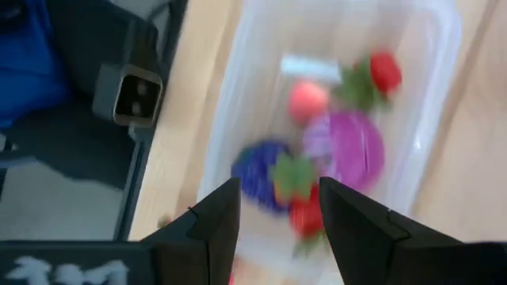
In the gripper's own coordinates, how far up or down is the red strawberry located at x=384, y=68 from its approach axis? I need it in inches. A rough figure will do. up by 2 inches
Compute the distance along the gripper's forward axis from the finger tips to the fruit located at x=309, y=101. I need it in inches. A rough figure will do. 4 inches
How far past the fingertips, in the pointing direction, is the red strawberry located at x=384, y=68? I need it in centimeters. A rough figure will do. 6 centimeters
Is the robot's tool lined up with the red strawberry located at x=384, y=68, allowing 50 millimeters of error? no
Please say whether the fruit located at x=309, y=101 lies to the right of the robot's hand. yes
